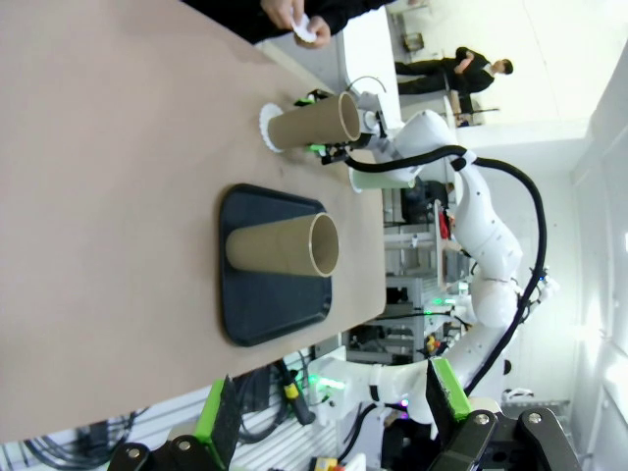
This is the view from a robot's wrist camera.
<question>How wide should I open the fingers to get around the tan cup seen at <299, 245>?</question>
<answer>0.072 m, roughly.</answer>
